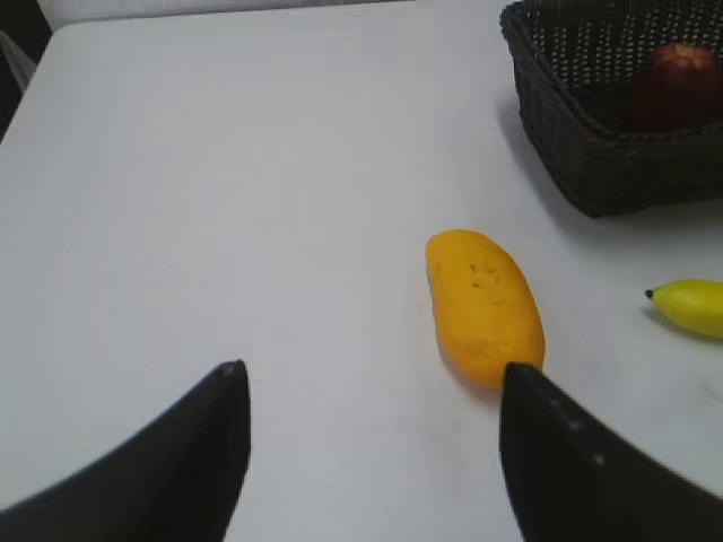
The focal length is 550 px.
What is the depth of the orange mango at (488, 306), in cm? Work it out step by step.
Physical span ~ 6.7 cm
Edges: (435, 318), (533, 296)
Span in the image = sqrt((533 - 435)**2 + (318 - 296)**2) = 100 px
Depth = focal length * physical span / span in the image = 550 * 6.7 / 100 = 36.9 cm
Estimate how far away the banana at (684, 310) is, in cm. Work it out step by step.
Physical span ~ 3.6 cm
Edges: (684, 279), (684, 330)
Span in the image = 330 - 279 = 51 px
Depth = focal length * physical span / span in the image = 550 * 3.6 / 51 = 38.8 cm
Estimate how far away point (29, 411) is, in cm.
35.4
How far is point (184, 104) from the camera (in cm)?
56.1
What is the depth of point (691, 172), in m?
0.434
